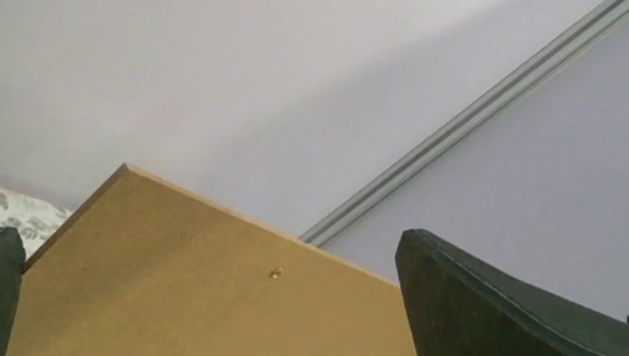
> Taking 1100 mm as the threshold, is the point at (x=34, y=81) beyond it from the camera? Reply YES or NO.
NO
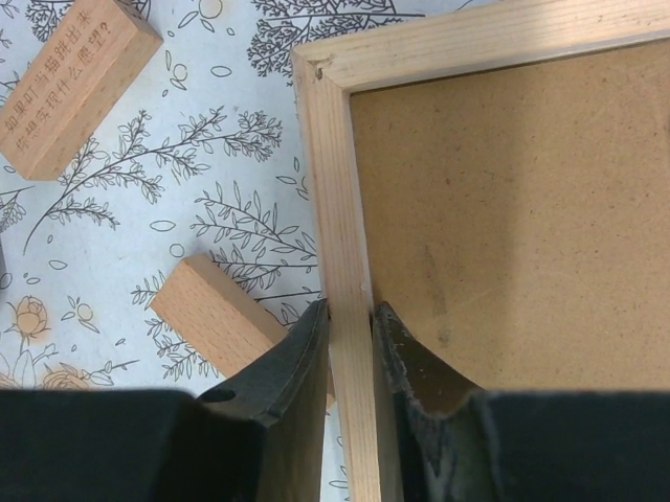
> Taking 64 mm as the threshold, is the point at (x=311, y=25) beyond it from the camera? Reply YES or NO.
YES
